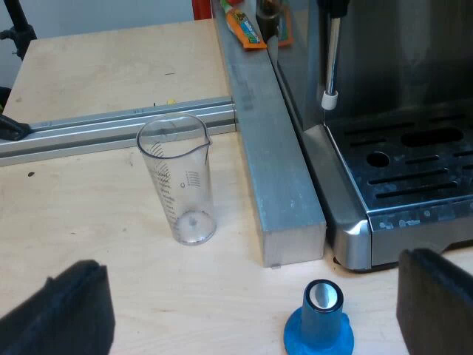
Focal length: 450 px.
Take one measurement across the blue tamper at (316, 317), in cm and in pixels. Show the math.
True span ≈ 4.1 cm
Endpoints: (290, 317), (347, 317)
Span in pixels = 347 - 290 = 57 px
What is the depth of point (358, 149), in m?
0.389
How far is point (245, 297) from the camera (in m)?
0.361
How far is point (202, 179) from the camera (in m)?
0.344
